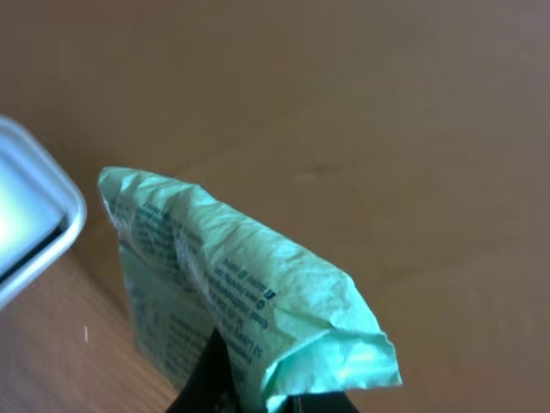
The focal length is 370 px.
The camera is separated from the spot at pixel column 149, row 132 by 26.8 centimeters.
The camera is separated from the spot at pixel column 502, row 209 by 23.1 centimeters.
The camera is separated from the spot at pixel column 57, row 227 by 22.3 centimeters.
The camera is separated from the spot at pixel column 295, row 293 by 7.4 centimeters.
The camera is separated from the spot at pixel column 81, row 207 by 23.8 centimeters.
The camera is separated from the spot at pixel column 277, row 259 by 8.2 centimeters.
